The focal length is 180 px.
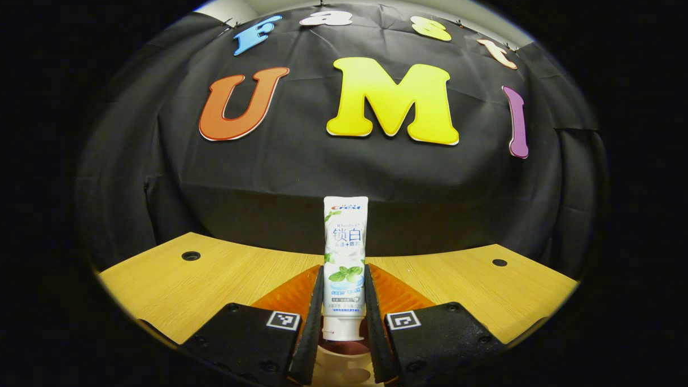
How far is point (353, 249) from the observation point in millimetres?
125

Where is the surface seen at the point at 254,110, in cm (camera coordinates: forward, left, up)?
(39.3, 24.0, 25.3)

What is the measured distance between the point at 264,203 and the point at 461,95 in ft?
2.13

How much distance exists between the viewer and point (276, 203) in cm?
40.3

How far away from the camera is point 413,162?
40.3 centimetres

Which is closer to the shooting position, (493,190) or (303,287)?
(303,287)

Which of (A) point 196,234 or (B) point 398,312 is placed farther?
(A) point 196,234

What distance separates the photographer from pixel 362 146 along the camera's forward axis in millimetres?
402

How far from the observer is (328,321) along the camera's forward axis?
0.10 metres

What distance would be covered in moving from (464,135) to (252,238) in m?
0.65

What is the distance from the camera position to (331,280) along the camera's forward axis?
112 millimetres

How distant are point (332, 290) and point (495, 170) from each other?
557 millimetres

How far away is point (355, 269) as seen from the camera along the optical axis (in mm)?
116

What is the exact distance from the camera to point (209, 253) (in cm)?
32.2

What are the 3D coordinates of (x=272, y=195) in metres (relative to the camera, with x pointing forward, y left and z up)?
(0.400, 0.167, -0.005)

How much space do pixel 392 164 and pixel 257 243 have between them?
0.41m

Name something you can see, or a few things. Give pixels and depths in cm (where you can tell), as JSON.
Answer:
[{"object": "cup", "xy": [341, 361]}, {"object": "toothpaste", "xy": [346, 253], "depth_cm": 12.4}]
